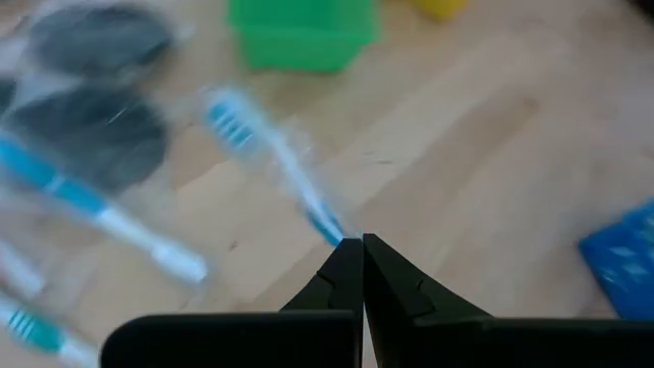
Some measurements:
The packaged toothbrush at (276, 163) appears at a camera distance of 10.5 inches.
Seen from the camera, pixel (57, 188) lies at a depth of 8.5 inches.
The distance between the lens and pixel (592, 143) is 13.8 inches.
